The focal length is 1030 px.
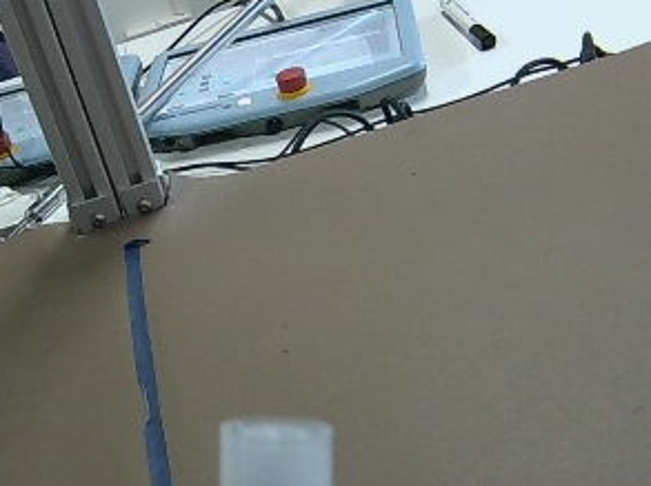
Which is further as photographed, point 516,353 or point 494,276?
point 494,276

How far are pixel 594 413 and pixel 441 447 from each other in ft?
0.21

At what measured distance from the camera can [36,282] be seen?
2.125ft

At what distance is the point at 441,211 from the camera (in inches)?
24.23

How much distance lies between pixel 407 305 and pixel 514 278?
5.6 centimetres

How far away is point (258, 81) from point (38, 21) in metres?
0.45

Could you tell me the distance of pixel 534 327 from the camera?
50.9cm

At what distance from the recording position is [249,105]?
998mm

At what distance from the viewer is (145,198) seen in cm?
67.4

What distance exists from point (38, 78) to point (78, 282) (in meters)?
0.13

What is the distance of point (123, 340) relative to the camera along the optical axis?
57.1 centimetres

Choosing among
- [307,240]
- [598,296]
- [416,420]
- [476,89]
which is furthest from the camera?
[476,89]

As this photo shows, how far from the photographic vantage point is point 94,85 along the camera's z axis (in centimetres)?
62.9

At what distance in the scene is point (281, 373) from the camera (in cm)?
51.8

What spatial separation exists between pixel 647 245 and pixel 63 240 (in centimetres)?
36.8

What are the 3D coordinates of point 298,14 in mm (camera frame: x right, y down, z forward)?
(-33, -278, 1250)

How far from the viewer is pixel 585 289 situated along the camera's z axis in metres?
0.53

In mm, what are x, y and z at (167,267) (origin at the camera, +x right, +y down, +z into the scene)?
(-97, 15, 628)

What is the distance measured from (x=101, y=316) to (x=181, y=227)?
0.314ft

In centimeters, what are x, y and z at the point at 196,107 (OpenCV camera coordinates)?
(-12.9, -13.7, 102.6)

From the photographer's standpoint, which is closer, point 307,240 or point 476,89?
point 307,240

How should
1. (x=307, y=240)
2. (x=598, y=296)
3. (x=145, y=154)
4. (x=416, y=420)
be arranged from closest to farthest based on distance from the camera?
(x=416, y=420) → (x=598, y=296) → (x=307, y=240) → (x=145, y=154)

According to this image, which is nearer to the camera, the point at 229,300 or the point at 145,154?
the point at 229,300
